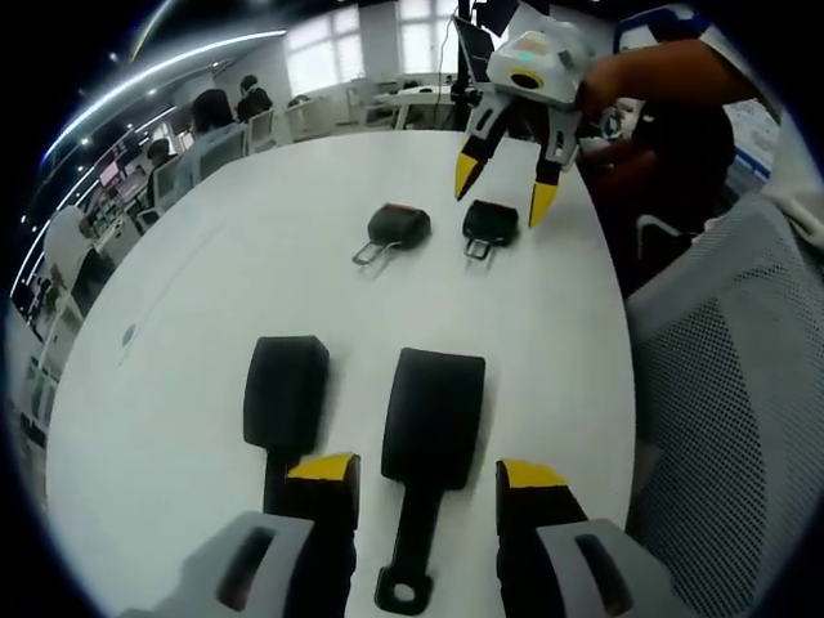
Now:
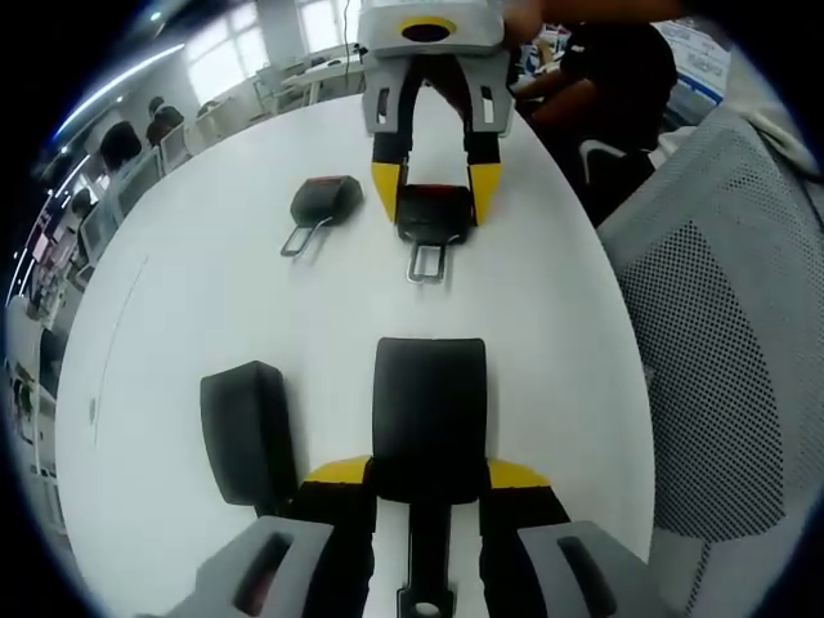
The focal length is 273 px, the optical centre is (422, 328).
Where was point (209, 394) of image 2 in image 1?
[262, 351]
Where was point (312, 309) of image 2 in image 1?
[368, 311]
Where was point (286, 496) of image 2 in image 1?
[303, 450]
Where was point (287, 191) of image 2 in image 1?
[366, 205]
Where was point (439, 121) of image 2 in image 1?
[510, 173]
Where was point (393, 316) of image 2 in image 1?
[435, 333]
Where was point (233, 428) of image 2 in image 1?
[277, 382]
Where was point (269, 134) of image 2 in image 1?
[355, 148]
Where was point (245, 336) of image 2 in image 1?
[303, 317]
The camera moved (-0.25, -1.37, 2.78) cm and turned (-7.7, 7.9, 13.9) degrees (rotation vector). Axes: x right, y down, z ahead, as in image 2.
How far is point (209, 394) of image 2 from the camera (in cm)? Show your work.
Match in image 1: (262, 351)
Lens distortion: too large to triangulate
Estimated depth ≈ 10.8 cm
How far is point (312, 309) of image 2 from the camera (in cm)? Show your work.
Match in image 1: (368, 311)
Lens distortion: small
With the camera's turn undone = (368, 311) rotated by (7.7, -7.9, -13.9) degrees = (319, 292)
Parallax in y = 292 - 309 = -17 px
Pixels from centre = 292 - 328 = -36 px
Depth = (focal length × move down - pixels from centre × move ahead) / parallax = (273 × (-1.37) - (-36) × 2.78) / (-17) = (-374.01 - (-100.08)) / (-17) = -273.93 / (-17) = 16.1 cm
